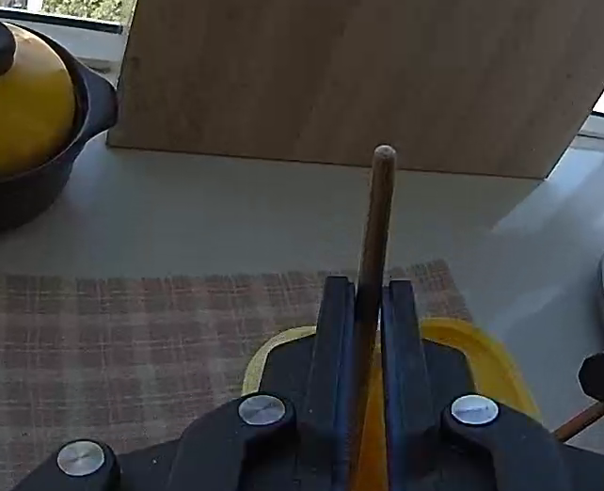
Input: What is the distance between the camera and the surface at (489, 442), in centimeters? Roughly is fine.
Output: approx. 7 centimeters
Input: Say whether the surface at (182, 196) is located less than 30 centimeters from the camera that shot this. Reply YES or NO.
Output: NO
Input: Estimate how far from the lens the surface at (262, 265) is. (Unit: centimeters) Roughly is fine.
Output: approx. 46 centimeters
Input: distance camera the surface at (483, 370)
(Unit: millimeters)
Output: approx. 302 millimeters
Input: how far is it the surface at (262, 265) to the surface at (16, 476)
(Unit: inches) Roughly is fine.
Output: approx. 10 inches
